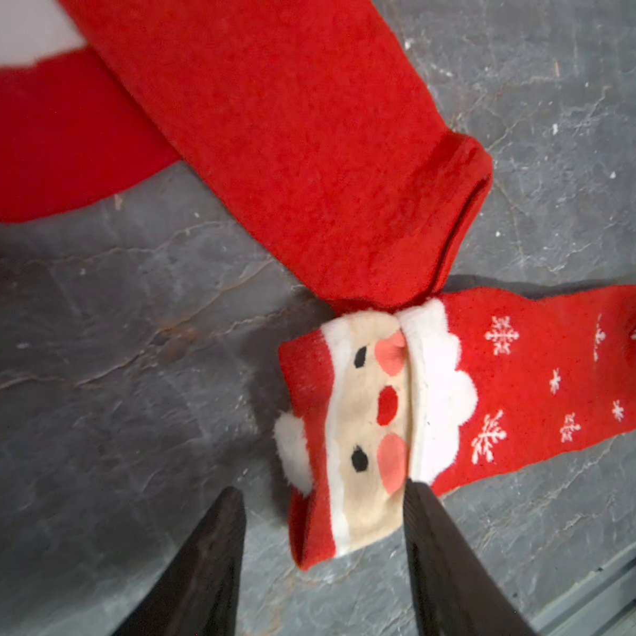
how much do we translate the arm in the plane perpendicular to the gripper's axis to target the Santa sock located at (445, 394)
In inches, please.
1.8 right, 0.0 up
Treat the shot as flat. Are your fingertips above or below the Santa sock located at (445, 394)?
below
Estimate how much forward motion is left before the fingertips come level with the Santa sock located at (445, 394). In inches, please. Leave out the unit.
1.7
